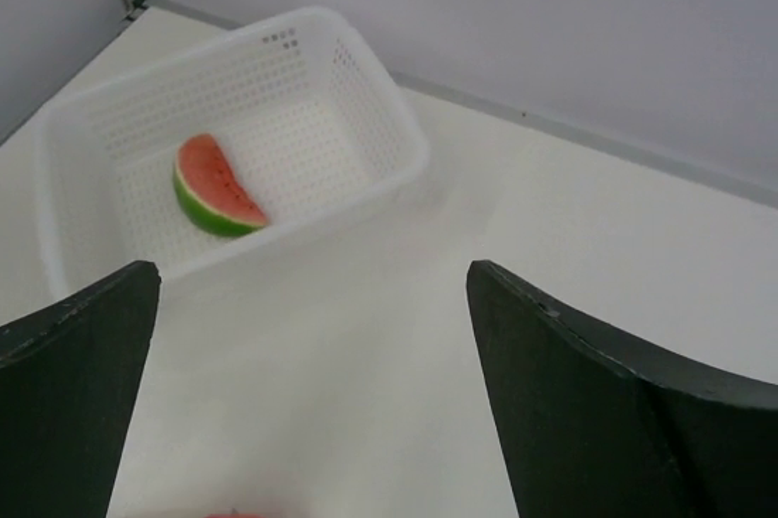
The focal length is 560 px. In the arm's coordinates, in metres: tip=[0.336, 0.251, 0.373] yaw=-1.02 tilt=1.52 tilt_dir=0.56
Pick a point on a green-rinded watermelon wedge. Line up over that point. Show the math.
Green-rinded watermelon wedge: at (214, 201)
Going straight down, the gripper lands at: (366, 493)
Error right in the image ≈ -0.141 m
Error up in the image ≈ 0.263 m
Image right, in the arm's axes = (cos(yaw), sin(yaw)) = (cos(-1.02), sin(-1.02)) = (0.523, -0.852)
Image up, in the arm's axes = (-sin(yaw), cos(yaw)) = (0.852, 0.523)
Move = error right * image right + error up * image up = -0.141 * (0.523, -0.852) + 0.263 * (0.852, 0.523) = (0.150, 0.258) m
Target = tip + move = (0.336, 0.251) + (0.150, 0.258) = (0.486, 0.509) m
Distance to move = sqrt(0.150^2 + 0.258^2) = 0.298 m
Lined up to begin with (within 0.02 m)? 0.298 >= 0.02, so no
